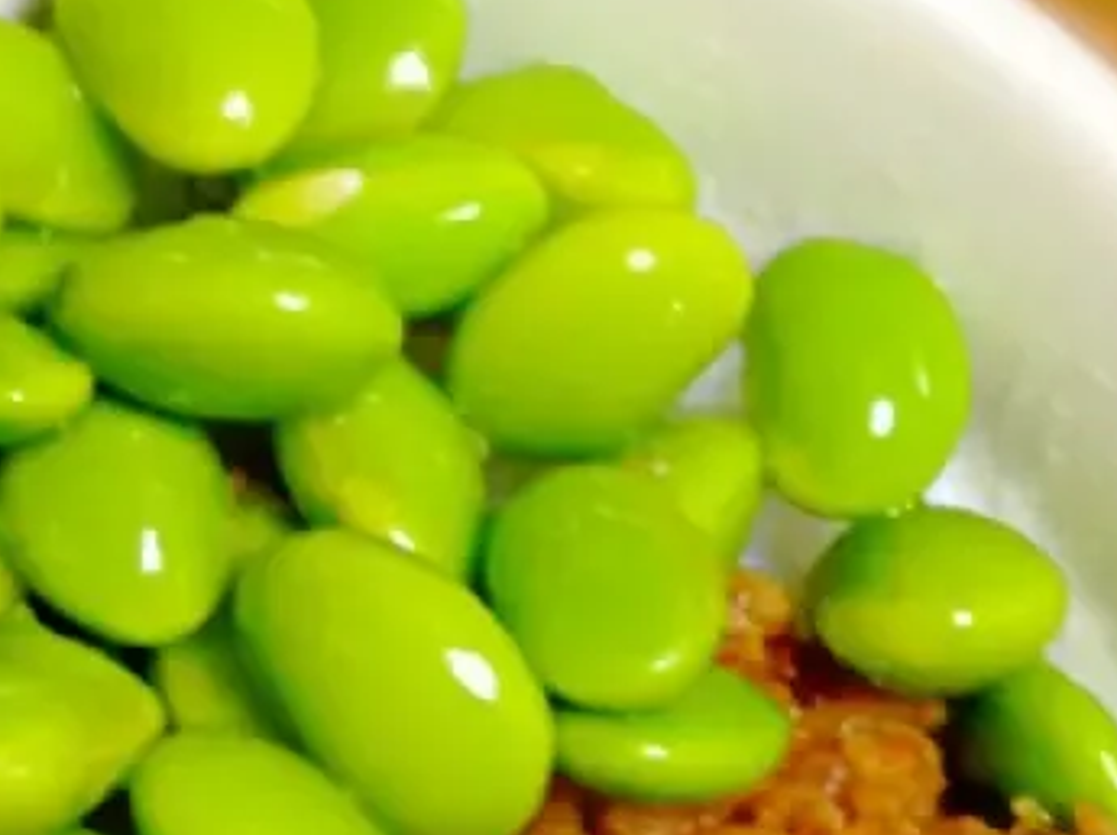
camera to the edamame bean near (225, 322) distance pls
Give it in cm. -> About 22.5cm
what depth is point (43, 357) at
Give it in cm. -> About 23.1cm
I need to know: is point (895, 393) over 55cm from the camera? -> Nope
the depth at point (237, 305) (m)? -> About 0.225m
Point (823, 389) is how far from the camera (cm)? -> About 23.3cm
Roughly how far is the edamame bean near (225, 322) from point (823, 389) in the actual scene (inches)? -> About 1.1in
